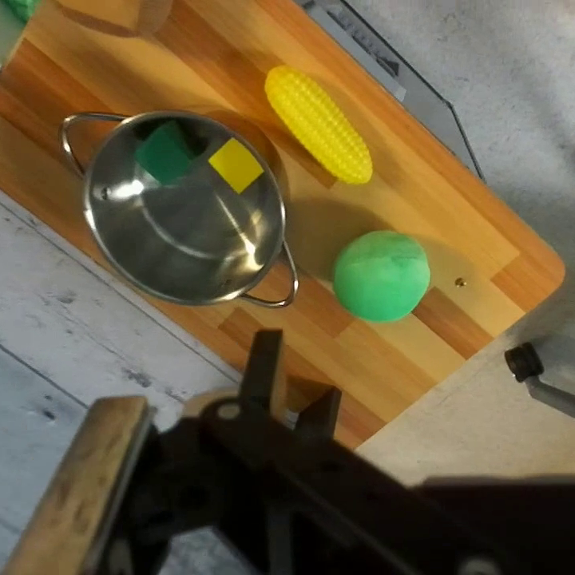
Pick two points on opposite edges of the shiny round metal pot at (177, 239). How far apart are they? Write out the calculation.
Physical span ≈ 13.0 cm
Edge pixels: (176, 112), (182, 304)
Span in the image = √((182 - 176)² + (304 - 112)²) = 192 px
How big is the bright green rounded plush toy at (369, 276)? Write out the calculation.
Physical span ≈ 6.4 cm
Edge pixels: (333, 276), (430, 276)
Span in the image = 430 - 333 = 97 px
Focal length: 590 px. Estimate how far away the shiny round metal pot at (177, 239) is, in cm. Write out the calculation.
Depth = focal length · physical span / span in the image = 590 · 13.0 / 192 = 39.9 cm
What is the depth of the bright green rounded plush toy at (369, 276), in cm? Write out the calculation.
Depth = focal length · physical span / span in the image = 590 · 6.4 / 97 = 38.9 cm
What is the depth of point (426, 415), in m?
1.343
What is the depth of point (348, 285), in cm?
38.0
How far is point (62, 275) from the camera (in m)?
0.441
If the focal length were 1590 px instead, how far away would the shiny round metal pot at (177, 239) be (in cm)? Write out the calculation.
Depth = focal length · physical span / span in the image = 1590 · 13.0 / 192 = 107.7 cm
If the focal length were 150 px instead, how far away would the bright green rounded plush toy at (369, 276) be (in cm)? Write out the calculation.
Depth = focal length · physical span / span in the image = 150 · 6.4 / 97 = 9.9 cm
